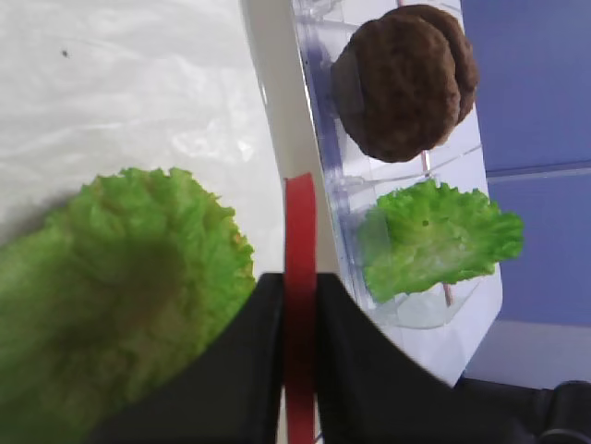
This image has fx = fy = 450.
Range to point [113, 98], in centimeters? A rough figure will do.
About 19 centimeters
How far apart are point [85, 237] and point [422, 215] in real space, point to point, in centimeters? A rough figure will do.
About 22 centimeters
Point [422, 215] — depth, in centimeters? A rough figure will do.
About 31 centimeters
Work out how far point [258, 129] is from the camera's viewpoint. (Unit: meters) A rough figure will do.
About 0.25 meters
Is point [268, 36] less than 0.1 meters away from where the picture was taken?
No
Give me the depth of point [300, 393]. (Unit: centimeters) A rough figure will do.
About 11 centimeters
